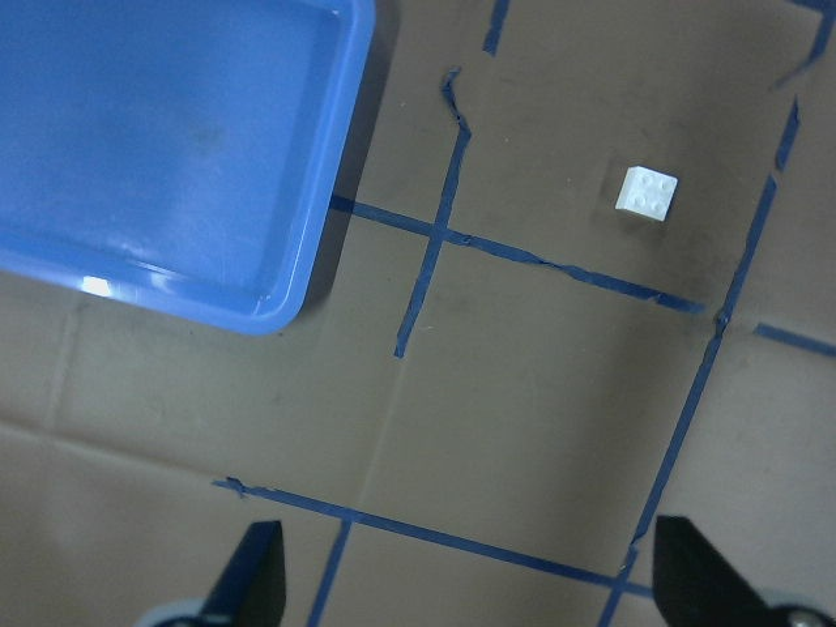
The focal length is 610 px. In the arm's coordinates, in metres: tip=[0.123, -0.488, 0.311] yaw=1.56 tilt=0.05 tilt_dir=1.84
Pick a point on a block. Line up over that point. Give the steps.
Block: pixel (648, 190)
Going straight down, the gripper lands at: (418, 348)
Error right in the image ≈ 0.169 m
Error up in the image ≈ 0.116 m
Image right, in the arm's axes = (cos(yaw), sin(yaw)) = (cos(1.56), sin(1.56)) = (0.011, 1.000)
Image up, in the arm's axes = (-sin(yaw), cos(yaw)) = (-1.000, 0.011)
Move = error right * image right + error up * image up = 0.169 * (0.011, 1.000) + 0.116 * (-1.000, 0.011) = (-0.114, 0.170) m
Target = tip + move = (0.123, -0.488) + (-0.114, 0.170) = (0.009, -0.318) m
Length of the move = sqrt((-0.114)^2 + 0.170^2) = 0.205 m
Lined up to begin with (within 0.02 m)? 0.205 >= 0.02, so no
